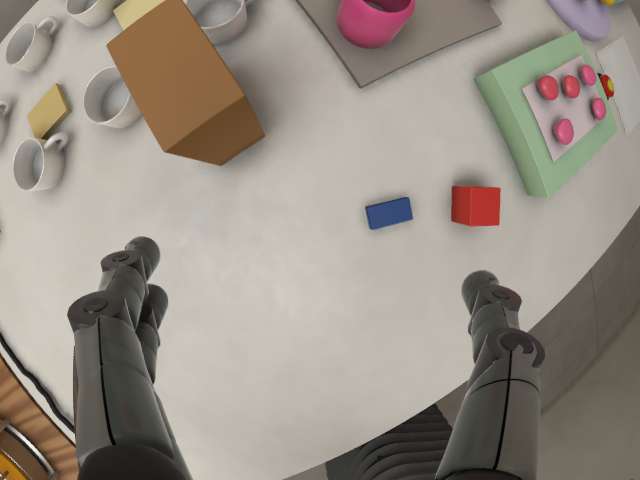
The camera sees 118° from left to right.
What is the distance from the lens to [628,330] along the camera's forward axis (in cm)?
151.0

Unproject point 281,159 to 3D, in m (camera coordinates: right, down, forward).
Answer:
(-0.056, -0.118, 0.441)

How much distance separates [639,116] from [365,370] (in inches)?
40.43

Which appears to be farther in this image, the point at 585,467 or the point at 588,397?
the point at 588,397

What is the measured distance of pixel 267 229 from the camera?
18.01 inches

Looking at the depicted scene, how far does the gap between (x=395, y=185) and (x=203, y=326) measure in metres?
0.385

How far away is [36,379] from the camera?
451 mm

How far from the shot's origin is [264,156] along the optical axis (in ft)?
1.436

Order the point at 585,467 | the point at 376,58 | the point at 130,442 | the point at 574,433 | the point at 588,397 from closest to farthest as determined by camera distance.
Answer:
the point at 130,442 → the point at 376,58 → the point at 585,467 → the point at 574,433 → the point at 588,397

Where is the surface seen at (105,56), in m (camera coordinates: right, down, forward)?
(-0.366, -0.313, 0.373)

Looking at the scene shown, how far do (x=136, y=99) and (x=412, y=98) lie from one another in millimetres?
396

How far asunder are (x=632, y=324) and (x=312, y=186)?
9.347 feet

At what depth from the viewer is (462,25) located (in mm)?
410

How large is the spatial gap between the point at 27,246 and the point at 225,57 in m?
0.516

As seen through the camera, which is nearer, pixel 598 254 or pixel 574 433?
pixel 598 254

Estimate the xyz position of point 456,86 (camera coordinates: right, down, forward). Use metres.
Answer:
(0.231, -0.260, 0.445)

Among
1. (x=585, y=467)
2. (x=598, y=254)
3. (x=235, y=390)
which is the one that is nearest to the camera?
(x=235, y=390)

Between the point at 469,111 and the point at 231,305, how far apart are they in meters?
0.512

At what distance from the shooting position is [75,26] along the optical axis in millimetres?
349

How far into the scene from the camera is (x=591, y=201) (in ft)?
1.696

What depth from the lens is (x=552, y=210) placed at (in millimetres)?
506

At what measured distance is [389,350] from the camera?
0.517 meters

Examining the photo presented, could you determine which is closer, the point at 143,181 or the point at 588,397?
the point at 143,181
